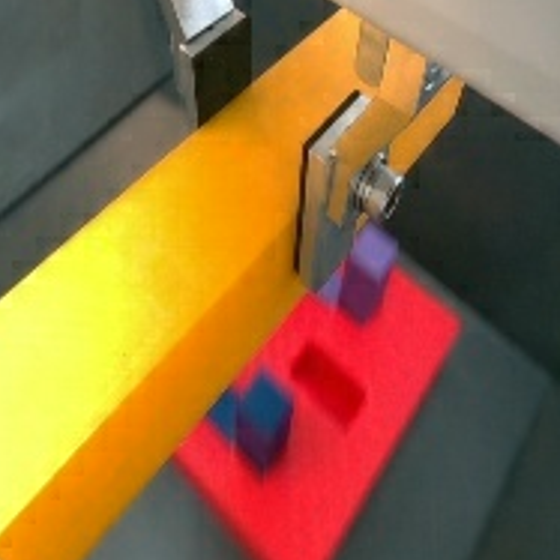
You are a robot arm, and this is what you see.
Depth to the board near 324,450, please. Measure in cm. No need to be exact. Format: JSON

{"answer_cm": 36}

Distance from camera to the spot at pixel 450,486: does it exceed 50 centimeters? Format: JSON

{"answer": false}

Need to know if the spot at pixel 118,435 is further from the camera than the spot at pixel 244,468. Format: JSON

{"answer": false}

